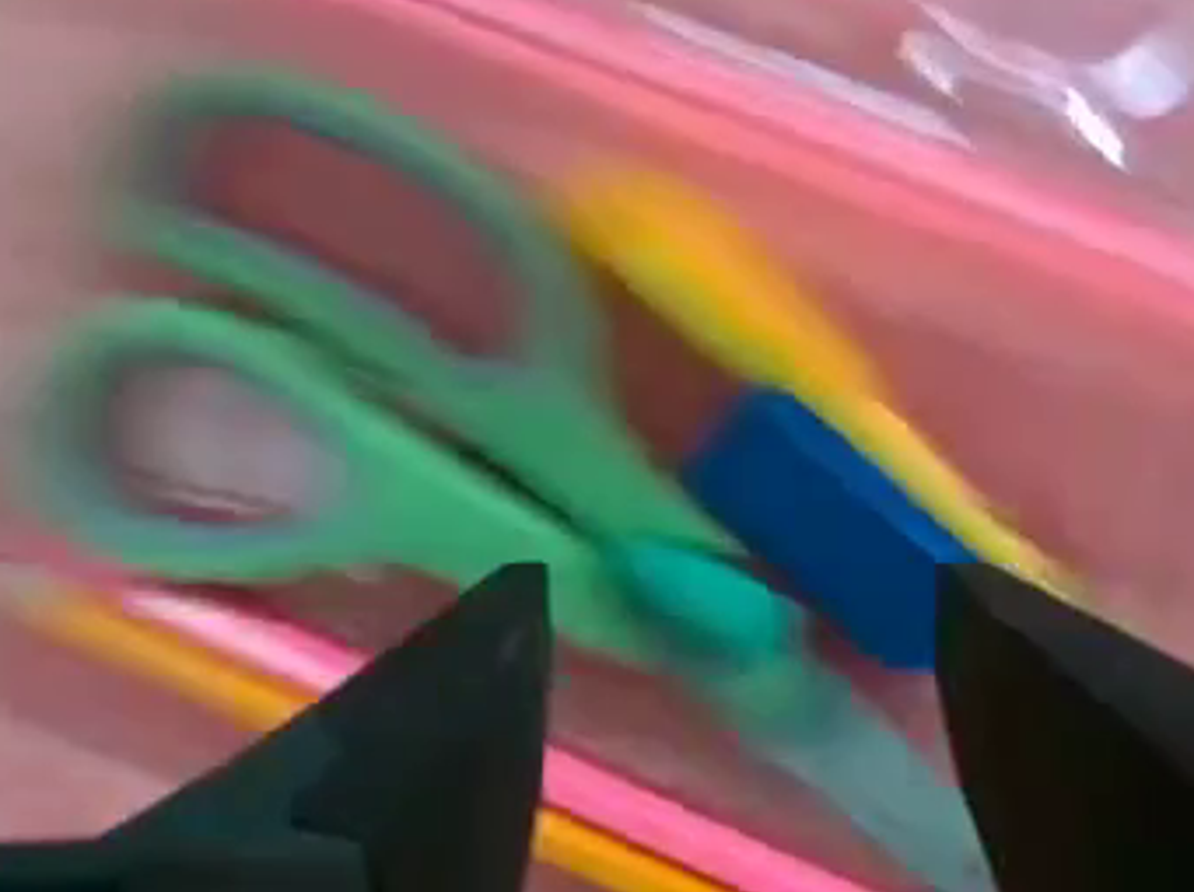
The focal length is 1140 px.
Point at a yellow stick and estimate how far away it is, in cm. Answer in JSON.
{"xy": [712, 288], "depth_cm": 15.9}
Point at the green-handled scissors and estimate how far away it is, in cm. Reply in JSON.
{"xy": [330, 446], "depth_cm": 16.5}
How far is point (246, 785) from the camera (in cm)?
6.3
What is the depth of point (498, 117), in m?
0.17
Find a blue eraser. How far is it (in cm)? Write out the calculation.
Position in the image: (831, 522)
Opposite edges: (784, 586), (884, 474)
Apparent span = √((884 - 784)² + (586 - 474)²) = 150 px
Actual span ≈ 2.1 cm
Depth = focal length × actual span / apparent span = 1140 × 2.1 / 150 = 16.0 cm
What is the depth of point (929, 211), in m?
0.17
